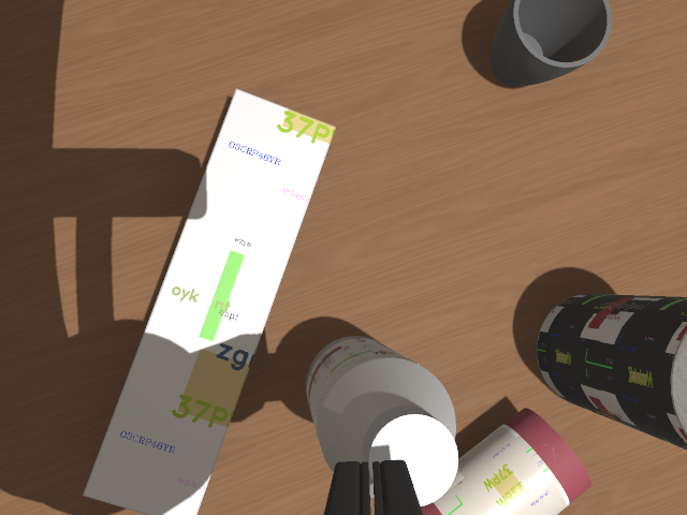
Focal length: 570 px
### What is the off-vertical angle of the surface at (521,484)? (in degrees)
About 70°

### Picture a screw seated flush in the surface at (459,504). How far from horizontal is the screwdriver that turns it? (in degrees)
About 47°

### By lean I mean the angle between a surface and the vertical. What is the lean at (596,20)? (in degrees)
About 4°

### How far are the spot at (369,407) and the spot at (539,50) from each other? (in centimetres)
About 24.5 centimetres

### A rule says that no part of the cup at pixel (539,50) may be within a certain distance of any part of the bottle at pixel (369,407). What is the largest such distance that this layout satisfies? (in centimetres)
About 16.1 centimetres

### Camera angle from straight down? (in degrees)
About 7°

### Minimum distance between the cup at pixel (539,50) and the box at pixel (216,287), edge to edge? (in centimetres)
About 9.9 centimetres

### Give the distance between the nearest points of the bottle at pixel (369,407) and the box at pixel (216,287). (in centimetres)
About 3.2 centimetres

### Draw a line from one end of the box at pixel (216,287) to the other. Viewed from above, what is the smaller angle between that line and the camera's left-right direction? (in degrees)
About 71°

